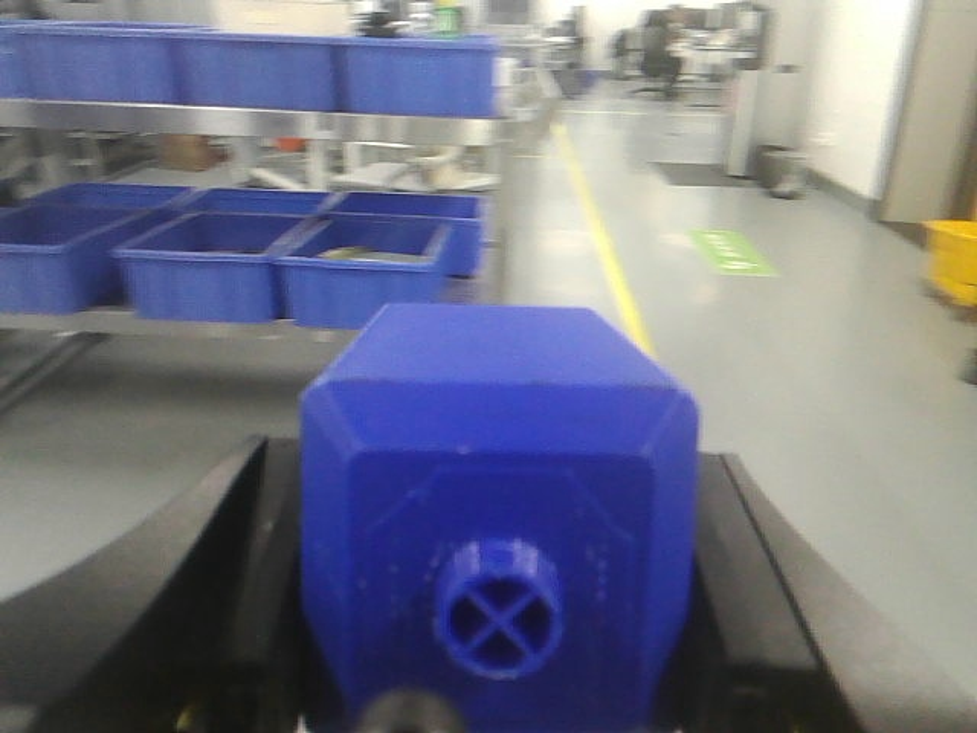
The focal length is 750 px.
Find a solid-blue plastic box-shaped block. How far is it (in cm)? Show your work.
Location: (499, 454)
Edges: (303, 513), (692, 526)
Size in pixels = sqrt((692 - 303)^2 + (526 - 513)^2) = 389 px
Actual size: about 4.2 cm
Distance from the camera = focal length * actual size / size in pixels = 750 * 4.2 / 389 = 8.1 cm
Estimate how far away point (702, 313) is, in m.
2.780
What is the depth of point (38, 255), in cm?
168.6
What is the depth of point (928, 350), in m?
2.509
